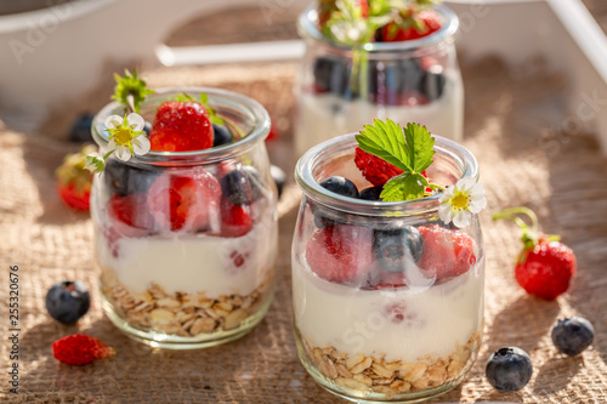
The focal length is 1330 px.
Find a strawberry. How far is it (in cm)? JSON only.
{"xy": [540, 259], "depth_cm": 52.4}
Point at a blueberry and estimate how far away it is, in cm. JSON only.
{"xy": [128, 177], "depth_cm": 47.6}
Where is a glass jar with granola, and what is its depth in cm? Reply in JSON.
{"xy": [387, 263], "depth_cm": 43.4}
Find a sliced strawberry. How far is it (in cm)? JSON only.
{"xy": [183, 200], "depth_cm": 47.1}
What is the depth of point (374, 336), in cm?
44.6
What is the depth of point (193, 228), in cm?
47.4
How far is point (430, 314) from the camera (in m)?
0.444
